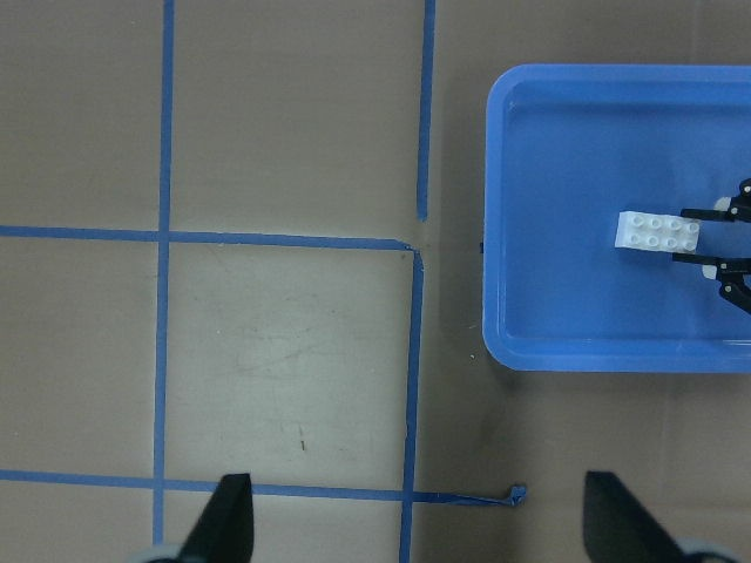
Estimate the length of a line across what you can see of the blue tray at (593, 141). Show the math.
Actual span ≈ 26.3 cm
Opposite edges: (617, 66), (617, 370)
Span in pixels = 370 - 66 = 304 px
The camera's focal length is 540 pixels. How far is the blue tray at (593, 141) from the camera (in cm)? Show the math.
Distance = focal length × actual span / span in pixels = 540 × 26.3 / 304 = 46.7 cm
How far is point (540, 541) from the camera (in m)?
0.522
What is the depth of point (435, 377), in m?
0.516
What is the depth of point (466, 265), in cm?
50.9
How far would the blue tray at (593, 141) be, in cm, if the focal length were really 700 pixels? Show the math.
Distance = focal length × actual span / span in pixels = 700 × 26.3 / 304 = 60.6 cm
